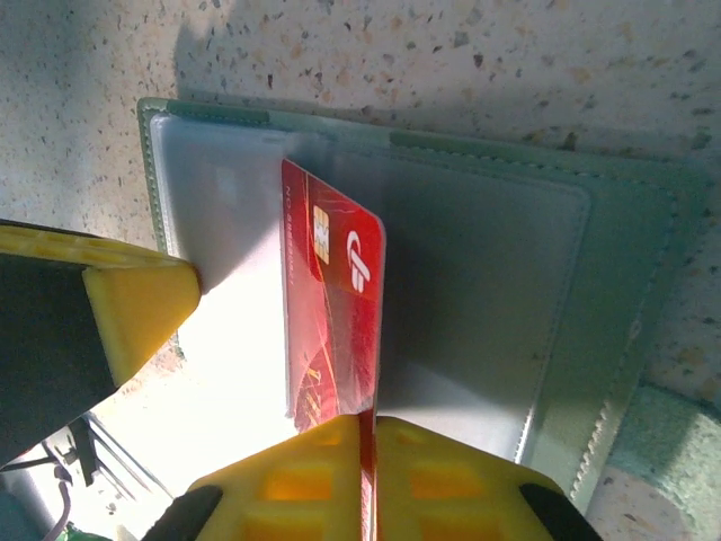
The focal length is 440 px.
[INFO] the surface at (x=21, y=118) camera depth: 23 cm
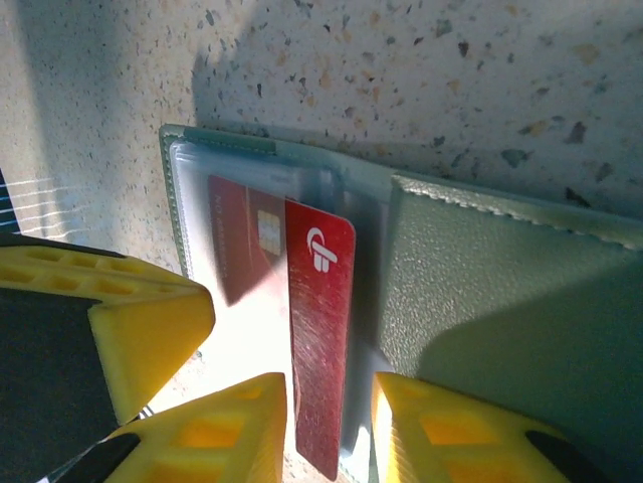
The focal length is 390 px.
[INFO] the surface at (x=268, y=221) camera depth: 10 cm
